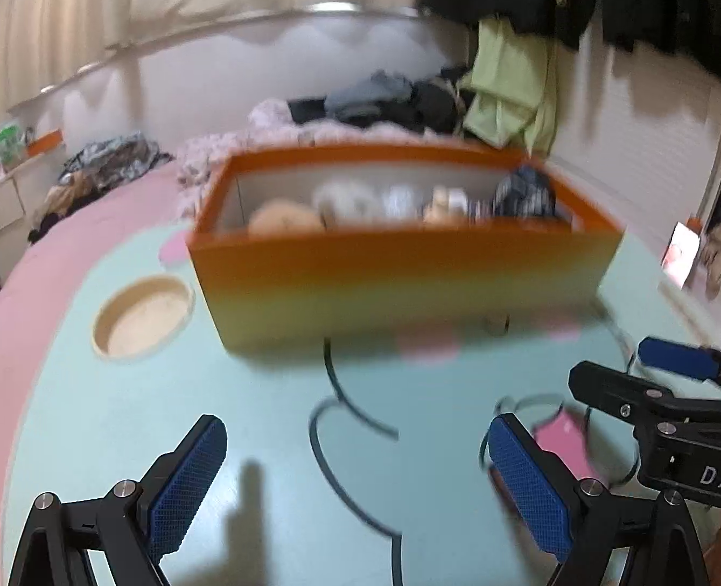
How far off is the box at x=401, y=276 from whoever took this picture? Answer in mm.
146
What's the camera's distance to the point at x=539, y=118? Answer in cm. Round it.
83
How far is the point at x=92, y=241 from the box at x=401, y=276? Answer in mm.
909
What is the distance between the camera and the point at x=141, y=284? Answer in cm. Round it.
20
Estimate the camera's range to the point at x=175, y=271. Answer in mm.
212
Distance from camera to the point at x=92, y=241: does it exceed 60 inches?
no
